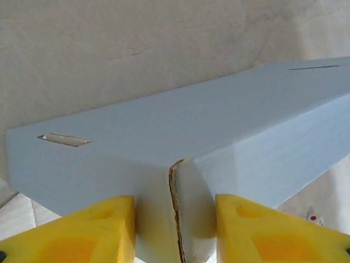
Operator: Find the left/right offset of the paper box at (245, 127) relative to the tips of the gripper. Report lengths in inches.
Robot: right 1.0 inches
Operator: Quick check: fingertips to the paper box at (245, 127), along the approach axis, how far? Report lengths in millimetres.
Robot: 30 millimetres
